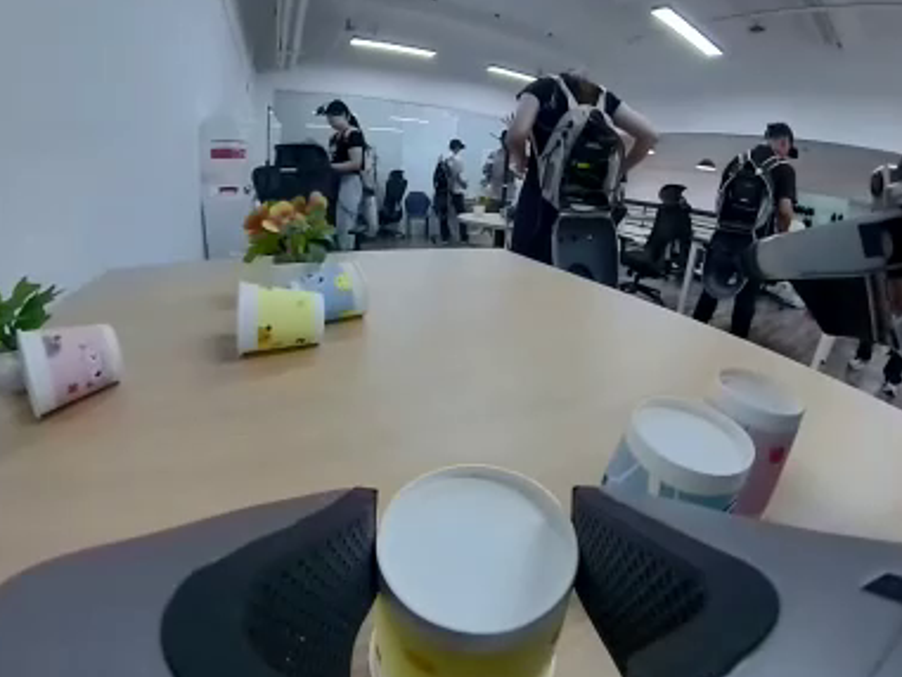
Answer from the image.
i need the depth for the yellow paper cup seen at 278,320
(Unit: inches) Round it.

13 in

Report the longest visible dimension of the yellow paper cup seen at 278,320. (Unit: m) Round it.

0.08 m

